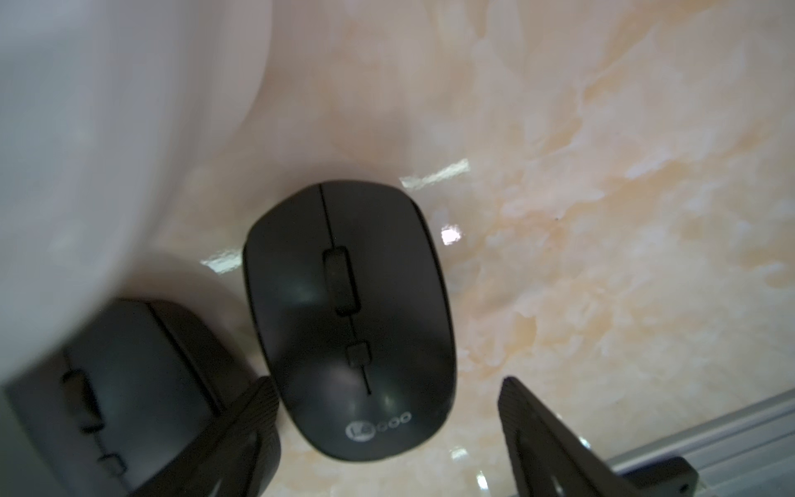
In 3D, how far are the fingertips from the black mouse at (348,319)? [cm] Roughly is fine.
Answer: The Euclidean distance from the gripper fingertips to the black mouse at (348,319) is 4 cm.
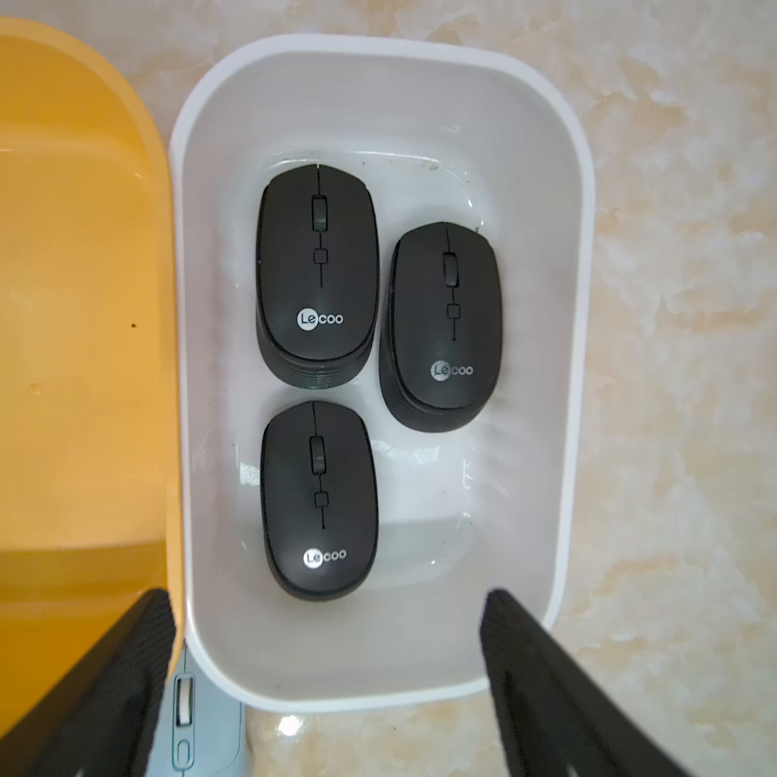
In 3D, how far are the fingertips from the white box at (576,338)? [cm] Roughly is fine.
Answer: The Euclidean distance from the gripper fingertips to the white box at (576,338) is 15 cm.
